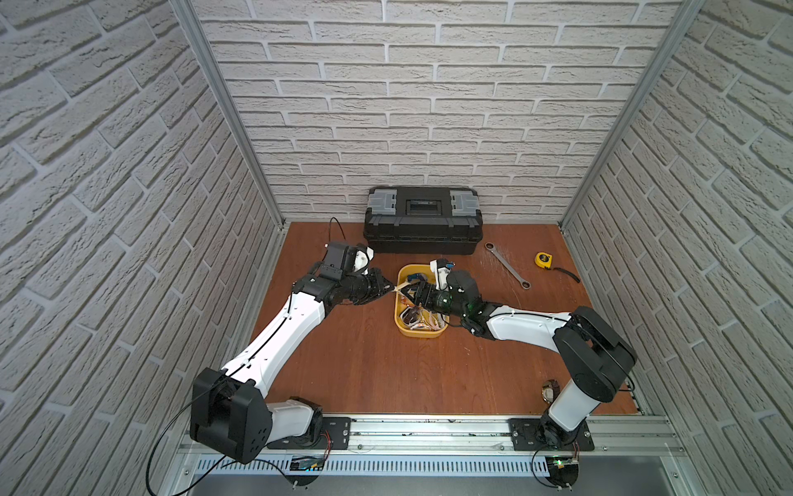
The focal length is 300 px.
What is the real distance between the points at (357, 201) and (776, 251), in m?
1.104
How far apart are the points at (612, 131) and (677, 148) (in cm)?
23.5
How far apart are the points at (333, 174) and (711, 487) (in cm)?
133.3
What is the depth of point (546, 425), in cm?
66.9
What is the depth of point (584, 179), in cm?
110.3
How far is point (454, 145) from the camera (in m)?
1.007
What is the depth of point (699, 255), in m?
0.684
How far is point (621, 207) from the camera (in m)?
0.948
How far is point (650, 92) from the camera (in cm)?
83.6
